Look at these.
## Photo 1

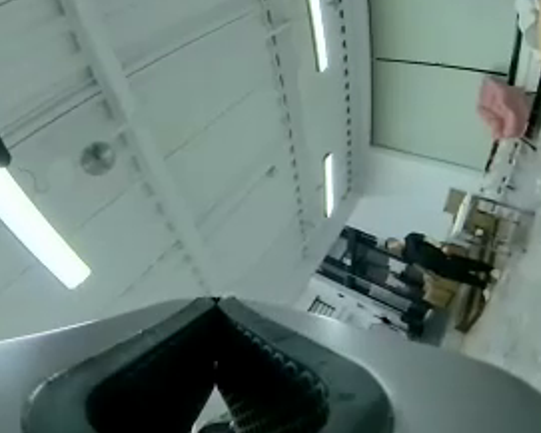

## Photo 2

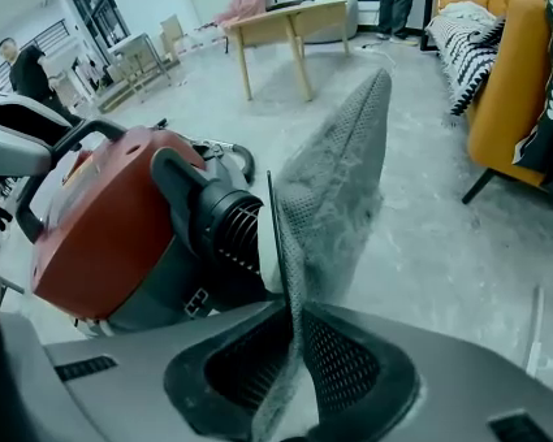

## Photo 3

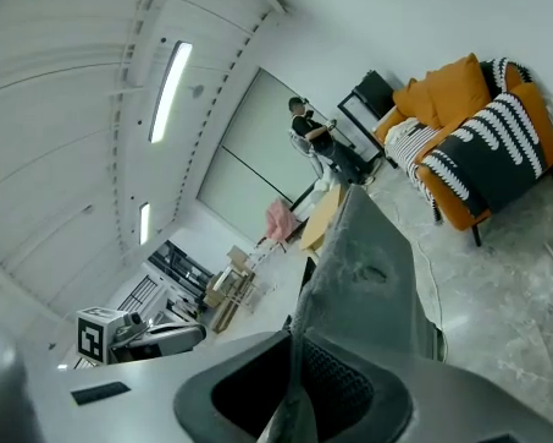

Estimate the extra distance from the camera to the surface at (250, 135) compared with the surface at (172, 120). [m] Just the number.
1.02

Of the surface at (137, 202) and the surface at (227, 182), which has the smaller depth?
surface at (137, 202)

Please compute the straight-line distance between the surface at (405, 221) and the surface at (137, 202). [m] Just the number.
3.95

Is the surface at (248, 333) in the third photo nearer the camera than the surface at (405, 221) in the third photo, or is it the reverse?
surface at (405, 221) in the third photo

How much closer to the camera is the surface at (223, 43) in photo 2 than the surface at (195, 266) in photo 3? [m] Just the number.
3.66

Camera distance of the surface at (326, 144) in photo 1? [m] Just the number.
4.75

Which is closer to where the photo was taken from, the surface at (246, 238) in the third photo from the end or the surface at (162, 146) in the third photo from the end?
surface at (162, 146) in the third photo from the end

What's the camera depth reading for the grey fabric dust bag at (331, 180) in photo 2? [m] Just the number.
0.11

